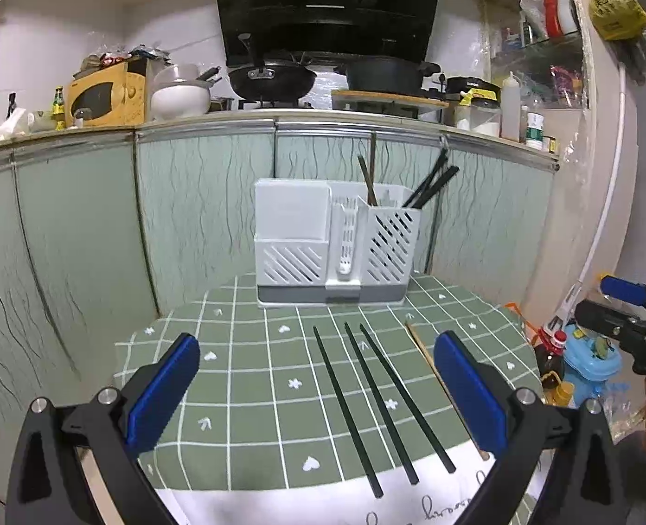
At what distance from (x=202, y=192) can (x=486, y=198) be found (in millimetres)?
818

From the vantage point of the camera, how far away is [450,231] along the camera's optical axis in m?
0.759

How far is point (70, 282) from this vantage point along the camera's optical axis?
0.482 meters

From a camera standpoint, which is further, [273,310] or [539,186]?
[539,186]

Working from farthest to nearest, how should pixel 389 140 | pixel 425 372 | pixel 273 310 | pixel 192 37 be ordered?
pixel 192 37 > pixel 389 140 > pixel 273 310 > pixel 425 372

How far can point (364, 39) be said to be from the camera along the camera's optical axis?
926 mm

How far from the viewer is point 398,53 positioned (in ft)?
3.161

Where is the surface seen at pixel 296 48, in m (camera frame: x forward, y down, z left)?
(0.988, -0.935, 0.109)

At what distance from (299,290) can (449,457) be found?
306mm

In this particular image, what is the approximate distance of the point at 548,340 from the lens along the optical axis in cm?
56.5

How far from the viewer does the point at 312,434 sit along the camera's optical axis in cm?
23.9

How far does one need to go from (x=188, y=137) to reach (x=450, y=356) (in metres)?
0.819

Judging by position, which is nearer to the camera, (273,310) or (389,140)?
(273,310)

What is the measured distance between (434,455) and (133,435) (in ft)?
0.865

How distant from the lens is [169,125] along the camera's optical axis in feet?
2.174

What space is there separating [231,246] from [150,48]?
0.892m

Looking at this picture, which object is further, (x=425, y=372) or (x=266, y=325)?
(x=266, y=325)

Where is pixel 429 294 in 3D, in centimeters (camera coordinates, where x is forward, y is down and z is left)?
(50.4, 5.9, -19.9)

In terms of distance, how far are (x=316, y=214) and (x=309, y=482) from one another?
1.073 feet

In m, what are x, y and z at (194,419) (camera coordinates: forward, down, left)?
(0.233, 0.157, 0.127)

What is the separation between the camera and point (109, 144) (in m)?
0.571

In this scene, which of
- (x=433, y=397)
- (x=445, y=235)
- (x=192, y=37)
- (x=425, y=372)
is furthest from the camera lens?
(x=192, y=37)

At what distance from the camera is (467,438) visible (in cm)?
22.7
